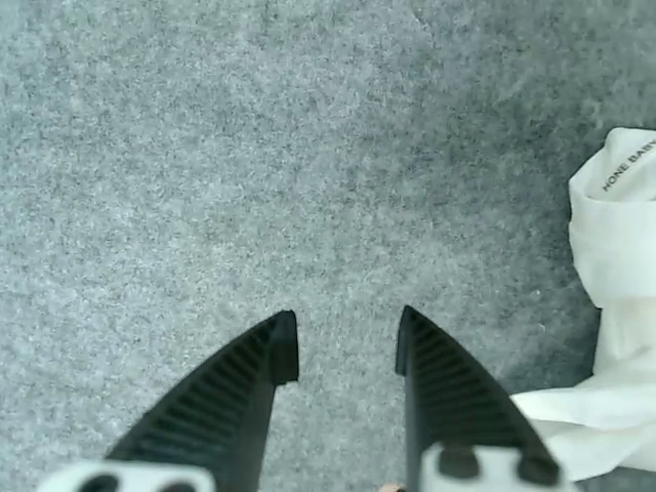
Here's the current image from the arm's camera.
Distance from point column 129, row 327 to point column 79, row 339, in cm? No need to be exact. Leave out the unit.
3
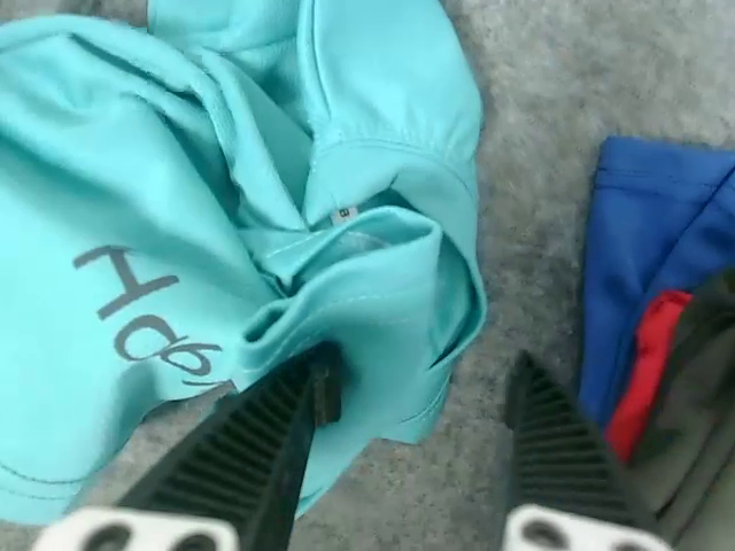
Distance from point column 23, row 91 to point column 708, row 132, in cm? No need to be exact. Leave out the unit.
23
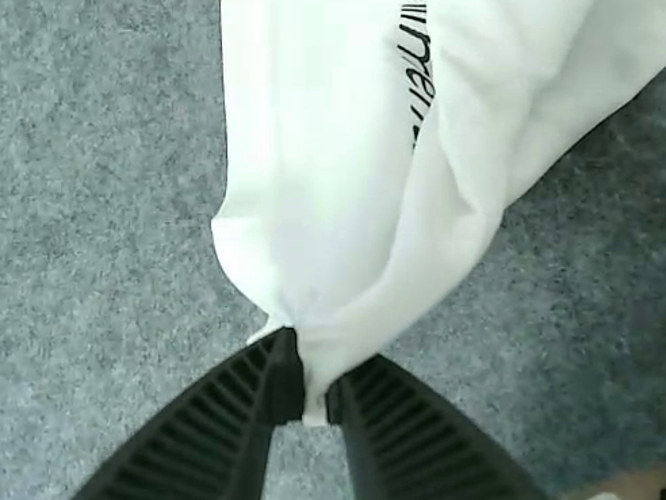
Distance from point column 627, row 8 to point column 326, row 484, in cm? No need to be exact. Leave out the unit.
19
